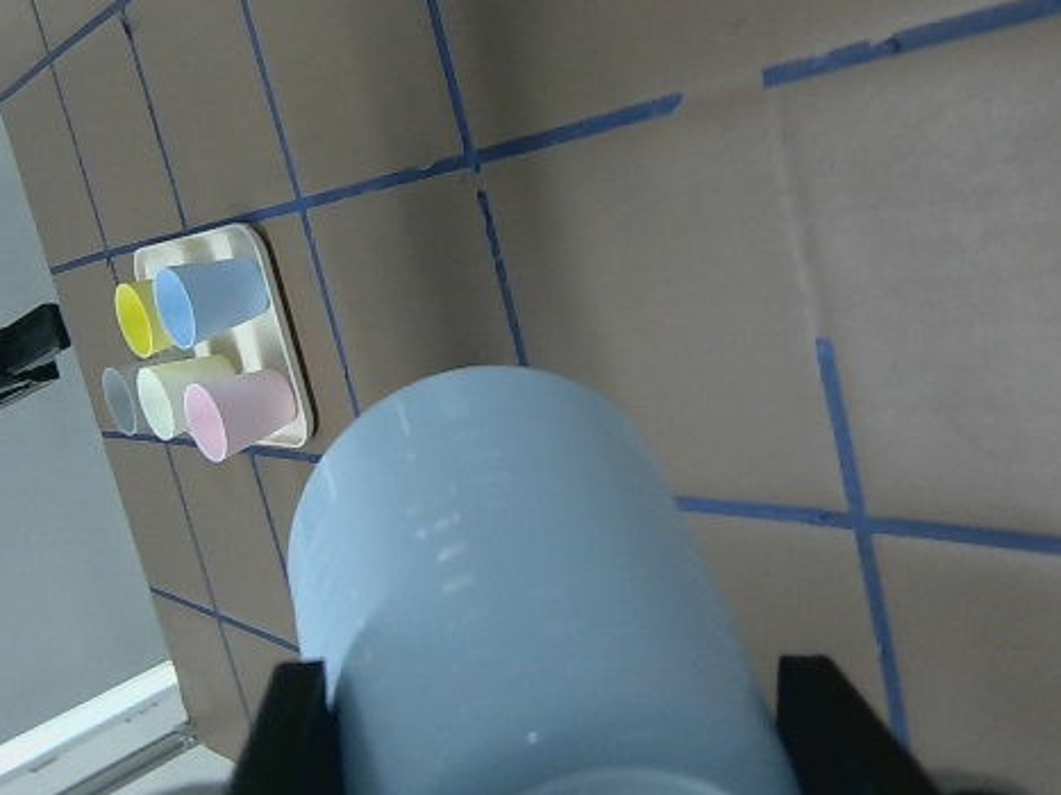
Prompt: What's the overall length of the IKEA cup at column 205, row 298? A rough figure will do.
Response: Somewhere around 10cm.

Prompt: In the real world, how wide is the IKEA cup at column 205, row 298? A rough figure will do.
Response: About 6cm.

